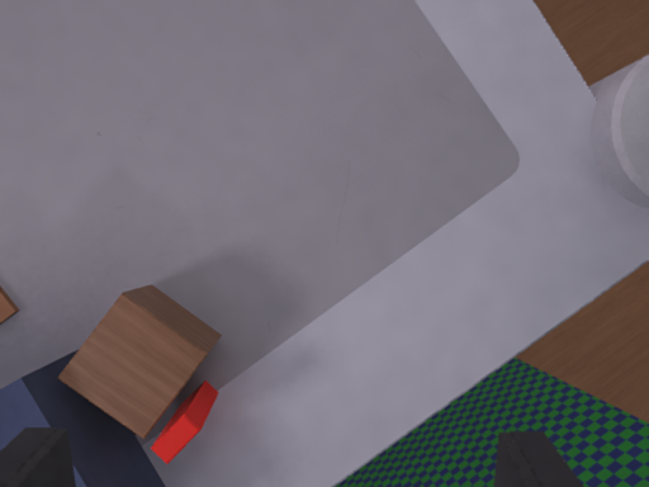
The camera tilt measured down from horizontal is 86 deg.
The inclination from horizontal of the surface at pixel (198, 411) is 90 deg.
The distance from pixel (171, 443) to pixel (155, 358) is 3.6 centimeters.
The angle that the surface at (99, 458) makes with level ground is 90 deg.
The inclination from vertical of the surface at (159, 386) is 90 deg.
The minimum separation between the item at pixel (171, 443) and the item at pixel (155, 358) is 0.4 centimeters.
